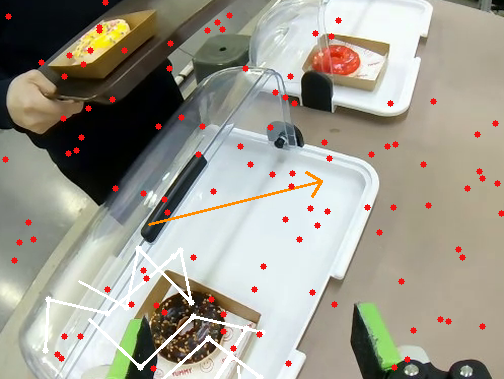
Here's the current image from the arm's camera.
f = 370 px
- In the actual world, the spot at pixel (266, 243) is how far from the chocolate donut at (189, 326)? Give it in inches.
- Just about 6.0 in.
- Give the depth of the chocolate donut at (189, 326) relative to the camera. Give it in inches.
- The chocolate donut at (189, 326) sits about 16.1 in away.
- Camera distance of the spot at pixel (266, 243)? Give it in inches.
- Close to 19.2 in.
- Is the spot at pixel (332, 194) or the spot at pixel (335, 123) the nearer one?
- The spot at pixel (332, 194) is closest.
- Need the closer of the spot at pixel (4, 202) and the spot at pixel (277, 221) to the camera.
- Looks like the spot at pixel (277, 221).
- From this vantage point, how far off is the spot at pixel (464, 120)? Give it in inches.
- The camera is 21.9 in from the spot at pixel (464, 120).
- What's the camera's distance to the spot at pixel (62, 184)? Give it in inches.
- 78.1 in, roughly.
